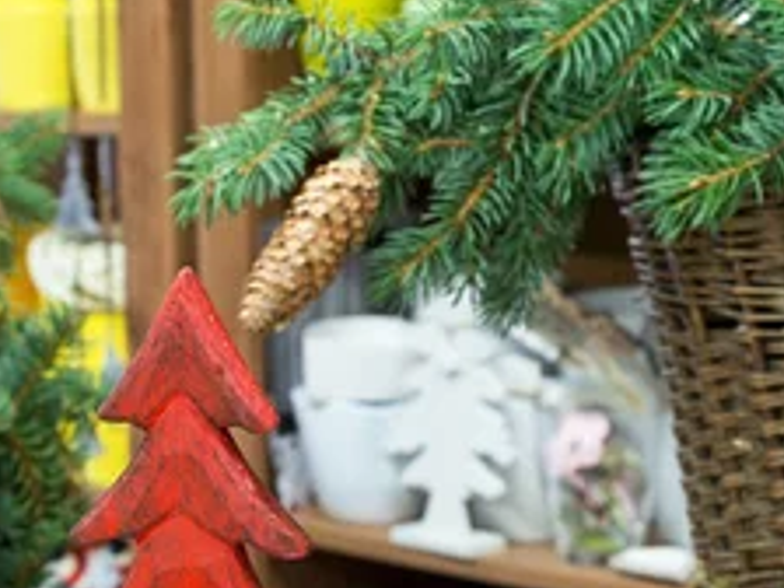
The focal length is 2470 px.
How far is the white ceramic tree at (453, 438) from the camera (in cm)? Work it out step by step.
Endpoints: (456, 326), (451, 558)
Real span ≈ 17.7 cm
Apparent span = √((456 − 451)² + (558 − 326)²) = 232 px
Distance = focal length × real span ÷ apparent span = 2470 × 17.7 ÷ 232 = 188.4 cm
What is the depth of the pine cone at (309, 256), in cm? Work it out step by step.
Endpoints: (369, 162), (246, 331)
Real span ≈ 9.8 cm
Apparent span = √((369 − 246)² + (331 − 162)²) = 209 px
Distance = focal length × real span ÷ apparent span = 2470 × 9.8 ÷ 209 = 115.8 cm
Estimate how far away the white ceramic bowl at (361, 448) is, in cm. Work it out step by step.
Endpoints: (355, 400), (355, 524)
Real span ≈ 9.9 cm
Apparent span = 524 − 400 = 124 px
Distance = focal length × real span ÷ apparent span = 2470 × 9.9 ÷ 124 = 197.2 cm
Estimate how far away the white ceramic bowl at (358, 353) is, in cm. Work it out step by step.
Endpoints: (299, 358), (417, 358)
Real span ≈ 9.1 cm
Apparent span = 417 − 299 = 118 px
Distance = focal length × real span ÷ apparent span = 2470 × 9.1 ÷ 118 = 190.5 cm
